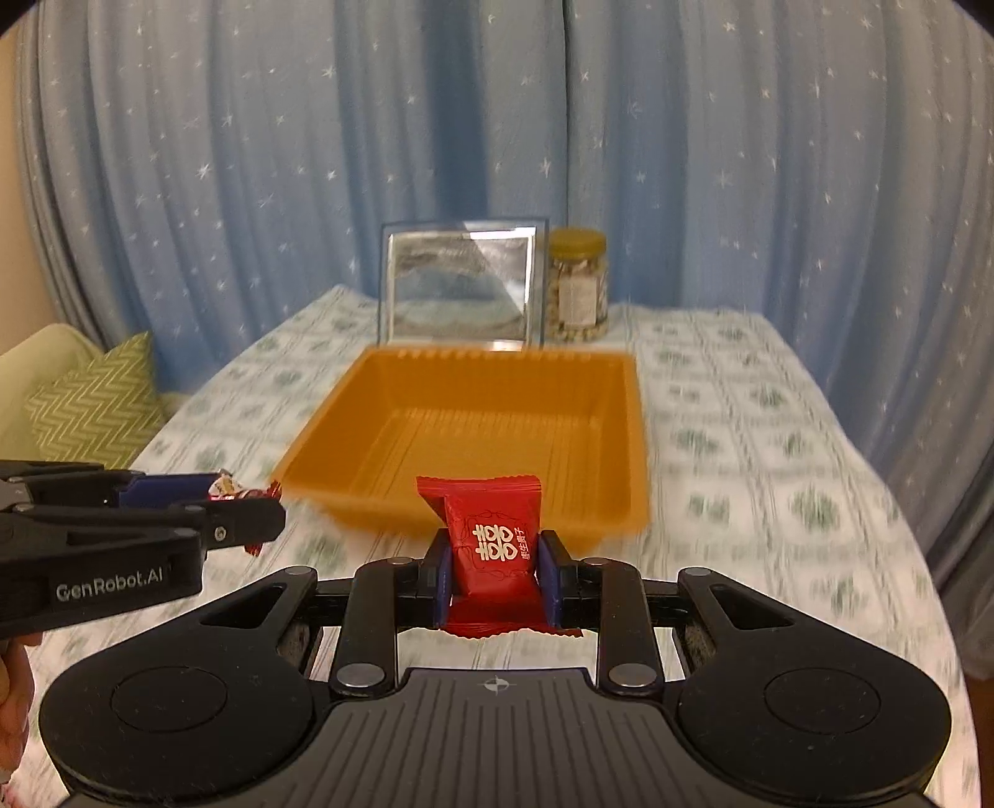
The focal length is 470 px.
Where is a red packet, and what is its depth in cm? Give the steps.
Position in the image: (491, 517)
Opposite edges: (483, 479), (511, 630)
Size in pixels = sqrt((511 - 483)^2 + (630 - 479)^2) = 154 px
Actual size ≈ 4.4 cm
Distance from the camera = focal length * actual size / size in pixels = 470 * 4.4 / 154 = 13.4 cm
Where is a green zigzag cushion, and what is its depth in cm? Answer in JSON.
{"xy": [101, 413], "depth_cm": 73.6}
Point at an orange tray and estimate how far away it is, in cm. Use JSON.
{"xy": [560, 416], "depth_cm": 45.2}
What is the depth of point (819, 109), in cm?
49.4
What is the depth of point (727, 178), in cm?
57.8
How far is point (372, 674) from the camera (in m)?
0.057
